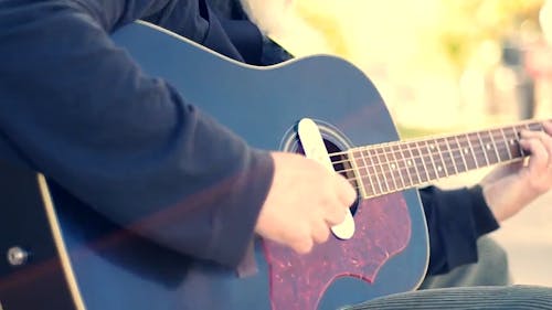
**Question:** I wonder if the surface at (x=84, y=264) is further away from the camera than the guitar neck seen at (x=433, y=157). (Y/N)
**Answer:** N

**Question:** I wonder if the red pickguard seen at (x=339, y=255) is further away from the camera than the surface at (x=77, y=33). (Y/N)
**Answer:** Y

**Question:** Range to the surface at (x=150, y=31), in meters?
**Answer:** 1.323

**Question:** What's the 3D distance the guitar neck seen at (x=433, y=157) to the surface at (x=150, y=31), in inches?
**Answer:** 17.8

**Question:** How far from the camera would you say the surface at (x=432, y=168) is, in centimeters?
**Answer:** 159.8

